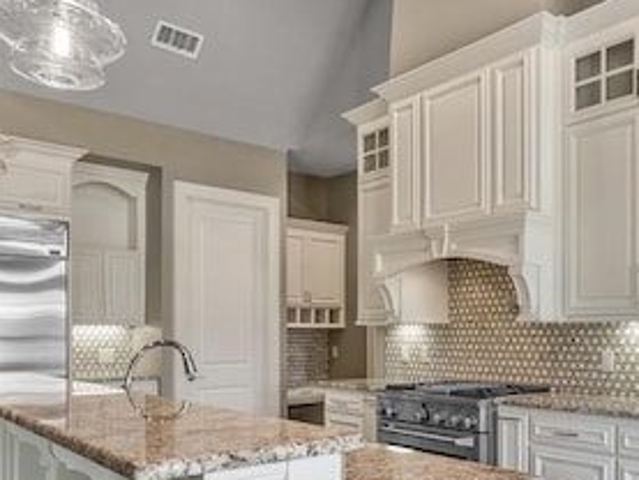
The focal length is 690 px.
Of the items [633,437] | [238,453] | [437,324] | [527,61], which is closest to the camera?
[238,453]

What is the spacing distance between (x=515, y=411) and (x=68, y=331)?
3245mm

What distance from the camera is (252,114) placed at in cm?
599

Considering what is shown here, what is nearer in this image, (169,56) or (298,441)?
(298,441)

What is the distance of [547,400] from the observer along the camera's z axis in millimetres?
3298

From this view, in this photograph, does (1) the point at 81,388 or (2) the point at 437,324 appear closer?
(1) the point at 81,388

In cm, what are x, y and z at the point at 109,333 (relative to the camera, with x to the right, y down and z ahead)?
(-170, 80, 588)

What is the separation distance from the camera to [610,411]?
2.89 meters

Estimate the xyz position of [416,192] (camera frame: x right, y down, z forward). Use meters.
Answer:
(0.61, -0.28, 4.26)

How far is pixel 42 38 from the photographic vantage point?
263cm

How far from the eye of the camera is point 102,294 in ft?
18.6

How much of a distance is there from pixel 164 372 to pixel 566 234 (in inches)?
138

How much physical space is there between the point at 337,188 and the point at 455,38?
335 cm

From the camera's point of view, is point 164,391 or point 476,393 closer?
point 476,393

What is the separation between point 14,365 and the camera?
4880mm

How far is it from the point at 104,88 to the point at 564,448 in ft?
13.6

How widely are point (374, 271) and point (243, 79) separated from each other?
2019 mm

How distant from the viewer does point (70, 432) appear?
57.2 inches

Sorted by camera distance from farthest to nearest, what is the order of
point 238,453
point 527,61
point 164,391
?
point 164,391, point 527,61, point 238,453

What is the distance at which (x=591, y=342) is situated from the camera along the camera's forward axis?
3681 mm

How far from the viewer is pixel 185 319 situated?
571cm

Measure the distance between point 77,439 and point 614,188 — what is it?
9.22 ft

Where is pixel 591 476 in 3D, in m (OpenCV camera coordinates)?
(1.27, 1.09, 2.95)
